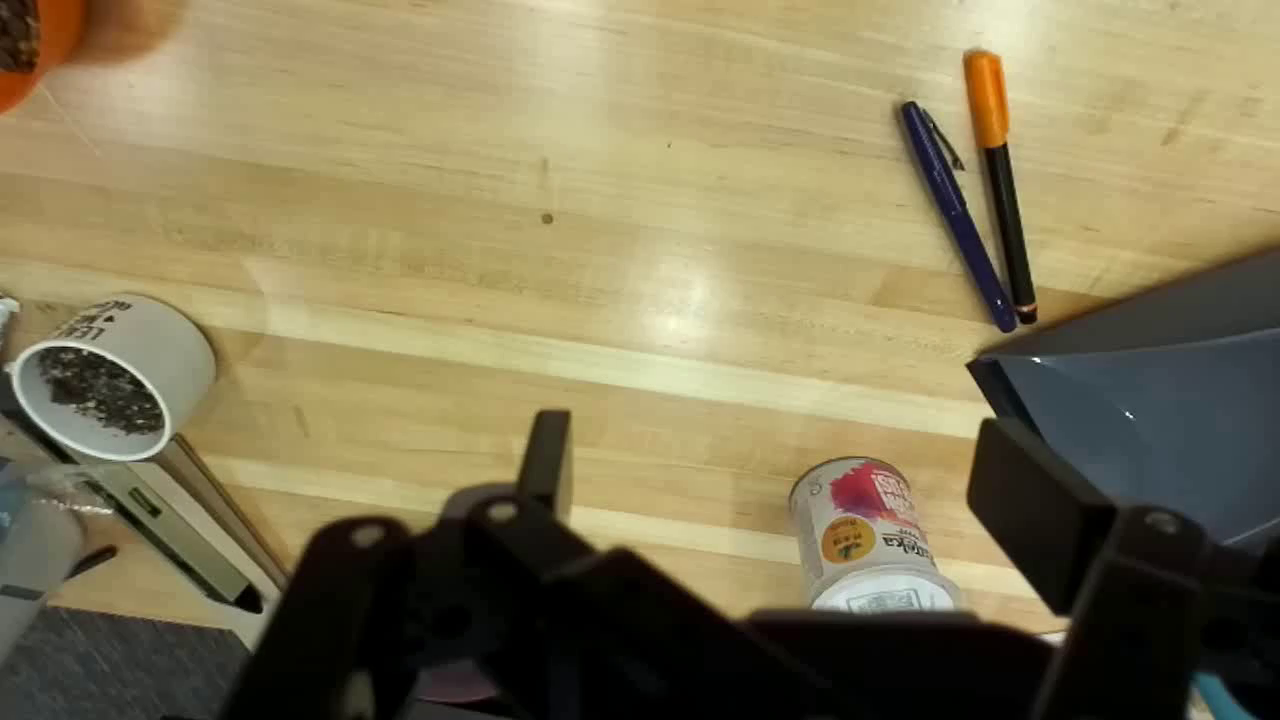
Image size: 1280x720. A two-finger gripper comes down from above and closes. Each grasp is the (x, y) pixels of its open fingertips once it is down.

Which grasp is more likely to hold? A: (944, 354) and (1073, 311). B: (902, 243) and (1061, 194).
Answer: B

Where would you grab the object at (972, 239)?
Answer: [[921, 233], [1038, 187]]

